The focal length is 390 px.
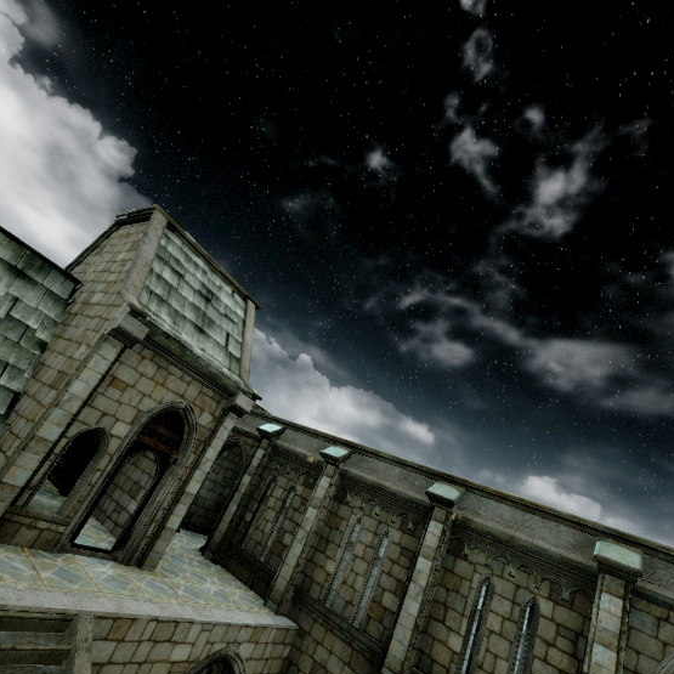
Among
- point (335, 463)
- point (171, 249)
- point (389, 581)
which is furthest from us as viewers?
point (335, 463)

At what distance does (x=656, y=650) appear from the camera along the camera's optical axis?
732 centimetres

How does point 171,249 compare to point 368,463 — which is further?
point 368,463

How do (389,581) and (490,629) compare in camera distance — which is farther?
(389,581)

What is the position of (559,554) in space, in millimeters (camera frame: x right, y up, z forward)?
(4906, -4832, 8690)

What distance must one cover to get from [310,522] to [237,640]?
3530 mm

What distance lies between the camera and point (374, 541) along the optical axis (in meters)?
11.0

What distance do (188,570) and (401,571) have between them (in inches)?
233

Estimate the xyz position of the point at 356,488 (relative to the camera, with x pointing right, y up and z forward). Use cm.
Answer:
(58, -473, 1203)

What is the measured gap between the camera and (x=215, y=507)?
16567 mm

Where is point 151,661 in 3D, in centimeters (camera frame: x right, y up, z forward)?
(-352, -614, 719)

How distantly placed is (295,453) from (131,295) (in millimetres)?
7711

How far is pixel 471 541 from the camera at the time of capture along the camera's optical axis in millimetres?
9844

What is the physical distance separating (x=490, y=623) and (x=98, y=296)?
39.6 feet

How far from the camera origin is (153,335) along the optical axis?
874 centimetres

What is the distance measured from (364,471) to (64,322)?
9.41 metres

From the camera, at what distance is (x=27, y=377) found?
881 cm

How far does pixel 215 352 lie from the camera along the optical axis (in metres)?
11.0

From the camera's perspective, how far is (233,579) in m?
12.0

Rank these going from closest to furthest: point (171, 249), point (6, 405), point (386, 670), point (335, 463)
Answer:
1. point (6, 405)
2. point (386, 670)
3. point (171, 249)
4. point (335, 463)

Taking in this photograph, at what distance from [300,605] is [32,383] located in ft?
29.8

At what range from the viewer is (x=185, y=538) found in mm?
14080

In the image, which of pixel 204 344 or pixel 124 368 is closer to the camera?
pixel 124 368
